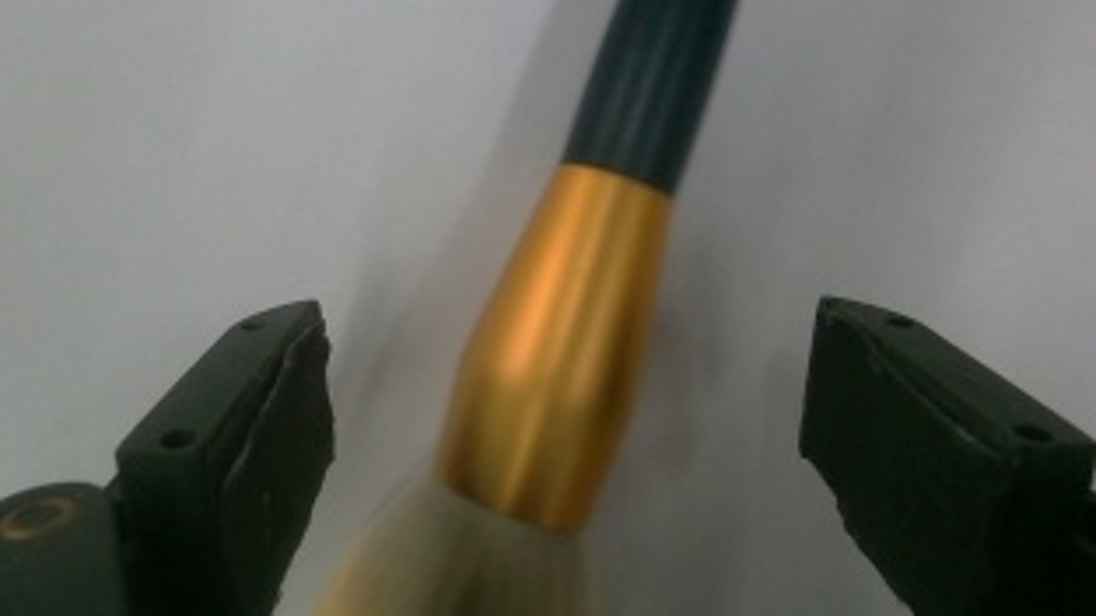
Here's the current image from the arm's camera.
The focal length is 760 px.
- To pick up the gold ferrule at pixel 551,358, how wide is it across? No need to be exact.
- 2 cm
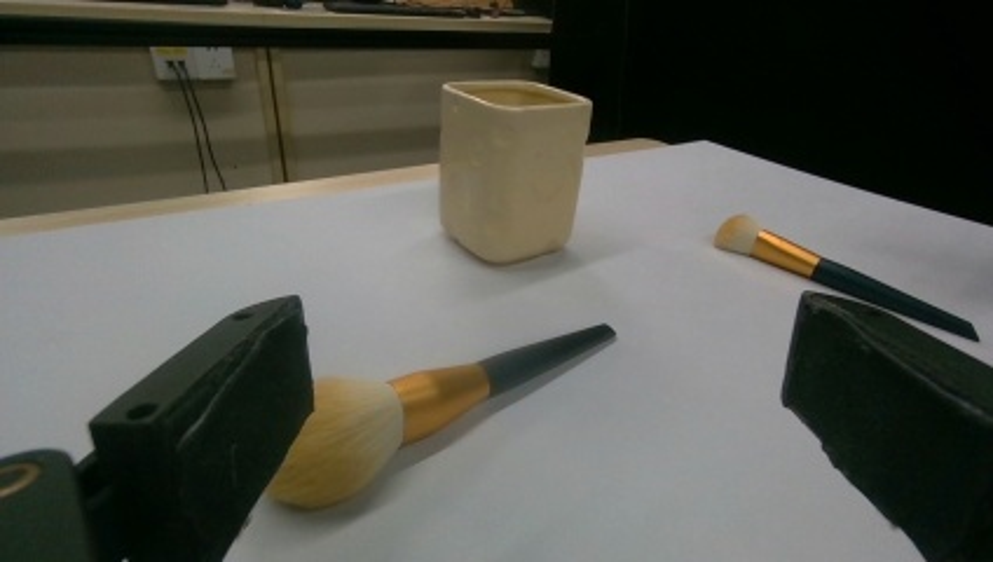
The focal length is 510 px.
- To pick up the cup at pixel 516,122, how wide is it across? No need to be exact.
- 10 cm
